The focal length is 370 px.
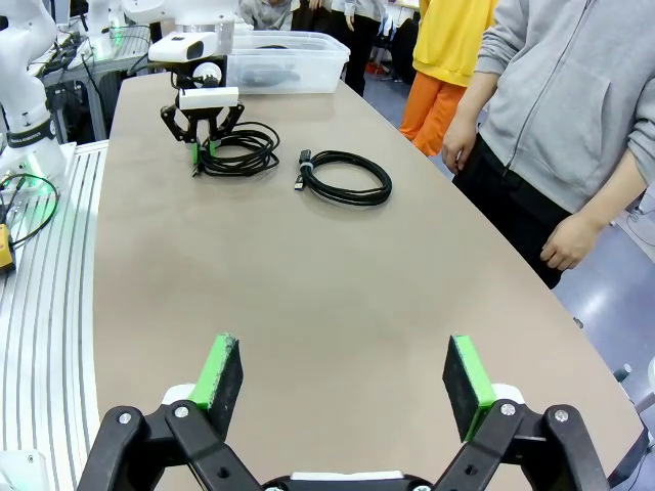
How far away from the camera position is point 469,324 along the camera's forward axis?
0.423 m

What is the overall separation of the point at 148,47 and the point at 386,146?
5.407ft

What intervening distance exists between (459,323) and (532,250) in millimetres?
406

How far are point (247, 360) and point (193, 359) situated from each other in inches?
2.14

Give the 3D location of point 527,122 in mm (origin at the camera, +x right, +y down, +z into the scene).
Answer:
(377, -252, 605)

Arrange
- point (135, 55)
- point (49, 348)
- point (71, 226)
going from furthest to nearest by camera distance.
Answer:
point (135, 55) > point (71, 226) > point (49, 348)

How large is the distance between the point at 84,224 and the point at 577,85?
0.973m

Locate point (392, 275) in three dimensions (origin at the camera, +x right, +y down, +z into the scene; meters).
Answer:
(0.079, 0.026, 0.463)

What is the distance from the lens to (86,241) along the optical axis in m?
0.611

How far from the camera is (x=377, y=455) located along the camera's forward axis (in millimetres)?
302

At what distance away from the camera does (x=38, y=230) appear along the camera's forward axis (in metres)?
0.605

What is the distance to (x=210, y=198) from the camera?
519 mm

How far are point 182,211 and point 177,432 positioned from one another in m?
0.459

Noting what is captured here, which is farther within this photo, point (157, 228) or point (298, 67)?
point (298, 67)

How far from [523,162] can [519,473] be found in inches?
22.67

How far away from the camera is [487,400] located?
9.4 centimetres

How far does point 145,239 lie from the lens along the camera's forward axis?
44.6 centimetres

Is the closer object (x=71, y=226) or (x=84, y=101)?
(x=71, y=226)

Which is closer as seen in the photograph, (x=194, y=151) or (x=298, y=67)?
(x=194, y=151)

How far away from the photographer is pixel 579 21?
0.448 metres

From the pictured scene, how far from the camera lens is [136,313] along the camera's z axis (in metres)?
0.368

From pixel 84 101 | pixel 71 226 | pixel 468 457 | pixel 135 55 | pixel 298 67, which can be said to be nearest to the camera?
pixel 468 457

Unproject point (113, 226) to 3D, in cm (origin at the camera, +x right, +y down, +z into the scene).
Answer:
(-30.1, -3.9, 45.3)
